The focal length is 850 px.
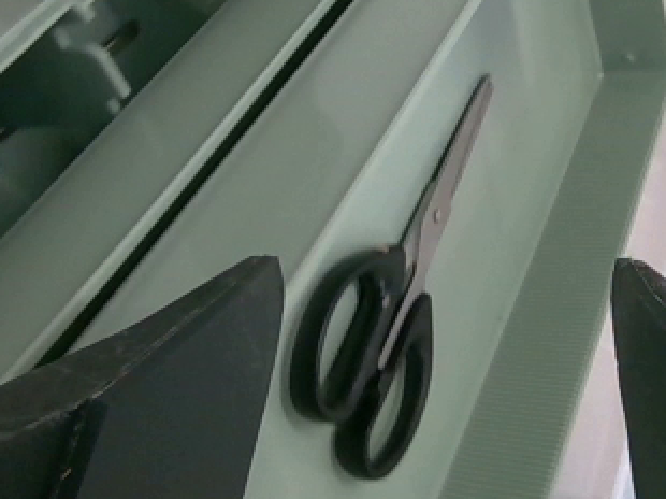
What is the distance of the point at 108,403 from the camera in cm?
9.0

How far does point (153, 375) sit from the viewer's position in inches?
3.95

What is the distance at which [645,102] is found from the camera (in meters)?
0.429

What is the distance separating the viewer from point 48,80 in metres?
0.238

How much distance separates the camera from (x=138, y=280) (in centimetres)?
19.8

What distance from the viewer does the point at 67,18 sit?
0.222 meters

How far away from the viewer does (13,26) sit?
209mm

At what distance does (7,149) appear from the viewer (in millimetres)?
298

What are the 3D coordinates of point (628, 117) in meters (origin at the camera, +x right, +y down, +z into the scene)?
(0.157, -0.070, 0.428)

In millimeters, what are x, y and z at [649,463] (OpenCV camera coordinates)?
(43, 29, 113)

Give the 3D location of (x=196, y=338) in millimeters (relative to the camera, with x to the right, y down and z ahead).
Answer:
(-17, 11, 113)

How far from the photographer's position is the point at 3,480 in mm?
72
